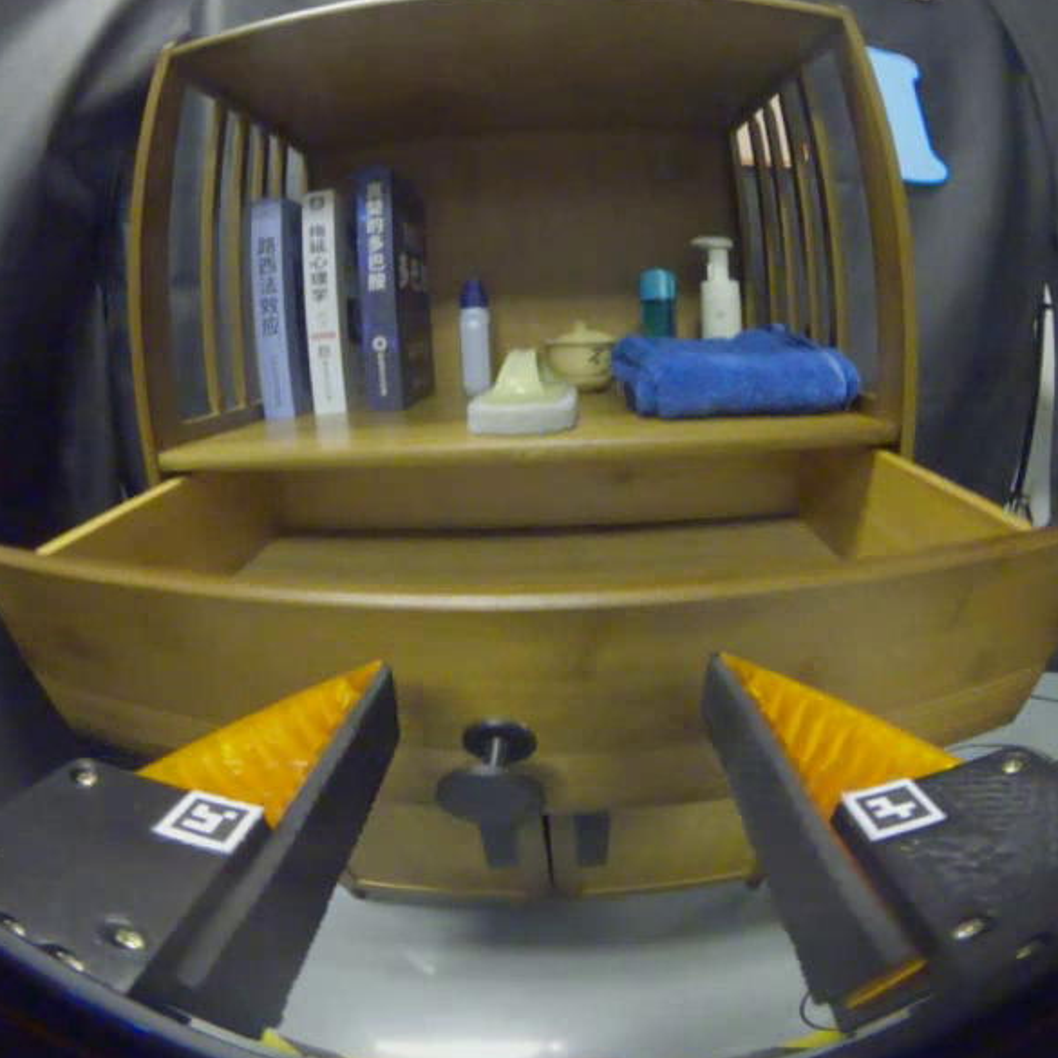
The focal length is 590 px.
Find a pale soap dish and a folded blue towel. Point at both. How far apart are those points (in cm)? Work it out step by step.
Pale soap dish: pixel (523, 402), depth ~ 38.8 cm
Folded blue towel: pixel (735, 373), depth ~ 40.9 cm
Gap across the image ~ 15.3 cm
Depth gap = 40.9 - 38.8 = 2.1 cm
Distance = sqrt(gap across the image**2 + depth gap**2) = sqrt(15.3**2 + 2.1**2) = 15.4 cm
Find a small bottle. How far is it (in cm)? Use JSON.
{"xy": [474, 335], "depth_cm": 59.9}
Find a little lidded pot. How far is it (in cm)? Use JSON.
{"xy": [579, 355], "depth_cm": 58.9}
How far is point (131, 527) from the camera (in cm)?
28.7
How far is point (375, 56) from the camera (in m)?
0.39
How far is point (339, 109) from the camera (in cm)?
49.4
